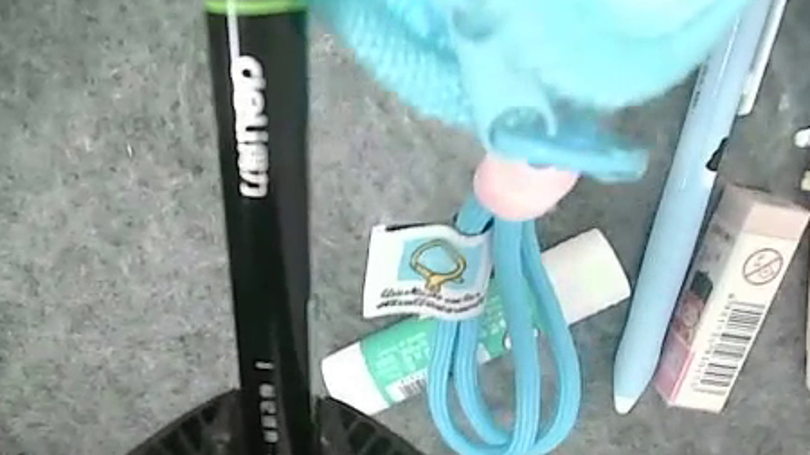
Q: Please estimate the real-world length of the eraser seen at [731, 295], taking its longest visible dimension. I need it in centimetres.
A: Approx. 6.0 cm
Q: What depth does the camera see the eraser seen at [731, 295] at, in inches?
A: Approx. 8.1 in
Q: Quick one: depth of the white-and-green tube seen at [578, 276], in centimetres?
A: Approx. 20.2 cm
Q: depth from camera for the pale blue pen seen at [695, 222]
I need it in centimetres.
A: Approx. 20.4 cm
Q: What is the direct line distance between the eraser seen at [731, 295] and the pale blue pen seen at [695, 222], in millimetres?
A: Approx. 21 mm
